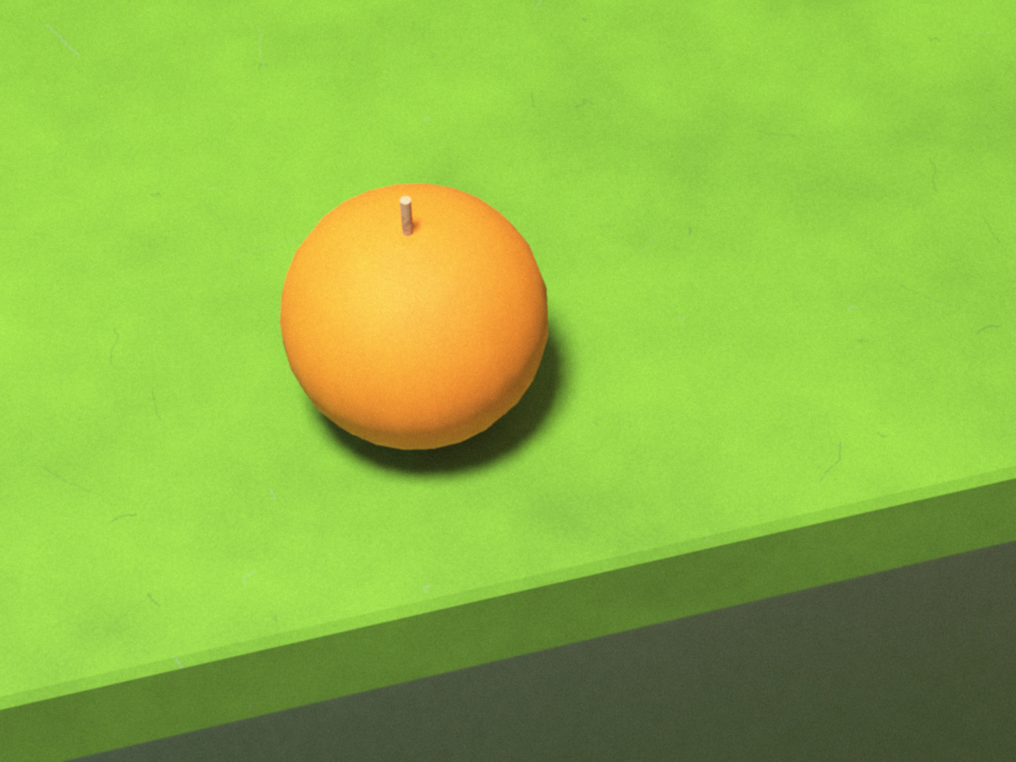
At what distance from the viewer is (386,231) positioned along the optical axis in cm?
53.1

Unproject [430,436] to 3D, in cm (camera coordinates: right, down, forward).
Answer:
(-1.7, 1.2, 54.0)

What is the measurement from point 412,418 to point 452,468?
0.03 meters

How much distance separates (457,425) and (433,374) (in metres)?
0.02

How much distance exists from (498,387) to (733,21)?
0.17 metres

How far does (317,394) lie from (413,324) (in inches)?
1.25

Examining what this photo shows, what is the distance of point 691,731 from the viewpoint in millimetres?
1237

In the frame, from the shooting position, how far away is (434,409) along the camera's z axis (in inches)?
20.91

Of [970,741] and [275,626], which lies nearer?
[275,626]

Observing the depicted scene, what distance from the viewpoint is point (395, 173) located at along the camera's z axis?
62.1cm

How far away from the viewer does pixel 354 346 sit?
0.53 meters

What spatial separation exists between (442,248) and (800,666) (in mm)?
771

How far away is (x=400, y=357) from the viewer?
20.63 inches

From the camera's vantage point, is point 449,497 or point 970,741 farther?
point 970,741

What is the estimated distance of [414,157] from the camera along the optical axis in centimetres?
62.4

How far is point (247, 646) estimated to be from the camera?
1.745 feet

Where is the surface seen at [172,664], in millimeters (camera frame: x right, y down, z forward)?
(-73, 62, 529)

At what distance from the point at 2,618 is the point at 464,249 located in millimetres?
131

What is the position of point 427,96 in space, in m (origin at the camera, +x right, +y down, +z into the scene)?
(-0.021, -0.075, 0.639)

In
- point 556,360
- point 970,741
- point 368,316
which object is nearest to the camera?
point 368,316

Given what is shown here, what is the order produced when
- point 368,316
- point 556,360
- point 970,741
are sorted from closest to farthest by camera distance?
point 368,316, point 556,360, point 970,741

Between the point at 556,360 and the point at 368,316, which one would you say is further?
the point at 556,360

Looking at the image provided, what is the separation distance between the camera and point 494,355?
0.53m
